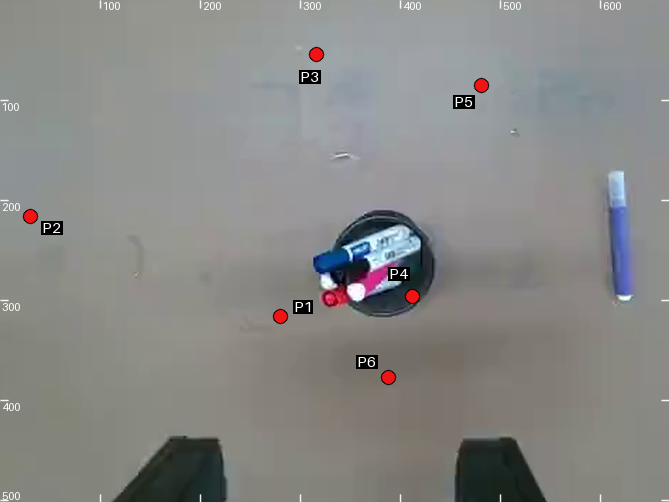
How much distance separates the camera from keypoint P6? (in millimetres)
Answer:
approximately 586 mm
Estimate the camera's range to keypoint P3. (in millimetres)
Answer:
approximately 543 mm
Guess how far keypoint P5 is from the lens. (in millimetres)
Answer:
approximately 530 mm
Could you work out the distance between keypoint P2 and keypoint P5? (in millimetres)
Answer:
approximately 485 mm
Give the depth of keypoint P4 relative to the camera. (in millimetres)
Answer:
approximately 553 mm
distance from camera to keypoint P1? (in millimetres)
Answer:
approximately 588 mm
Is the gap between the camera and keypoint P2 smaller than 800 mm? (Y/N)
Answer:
Y
